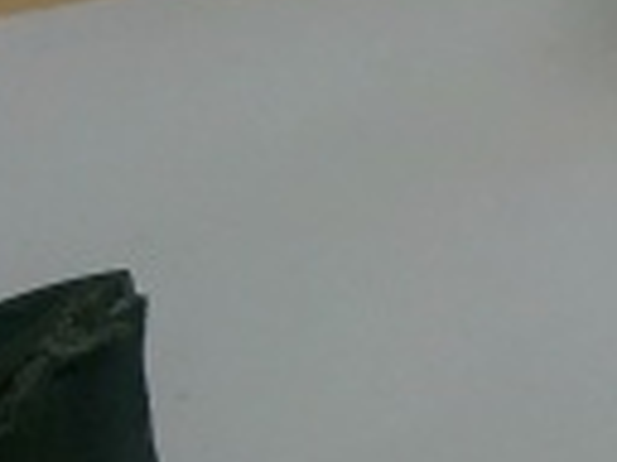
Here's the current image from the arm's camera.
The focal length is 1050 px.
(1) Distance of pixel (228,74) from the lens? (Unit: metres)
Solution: It's about 0.348 metres away.
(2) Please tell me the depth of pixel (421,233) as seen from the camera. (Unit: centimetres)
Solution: Roughly 26.9 centimetres from the viewpoint.
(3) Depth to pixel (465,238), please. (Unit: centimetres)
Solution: Approximately 26.5 centimetres.
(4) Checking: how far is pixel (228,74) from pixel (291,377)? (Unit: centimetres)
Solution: Roughly 13.9 centimetres in a straight line.
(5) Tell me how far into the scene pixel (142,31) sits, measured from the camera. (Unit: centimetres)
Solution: Maybe 38.0 centimetres.
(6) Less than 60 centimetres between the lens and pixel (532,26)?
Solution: yes
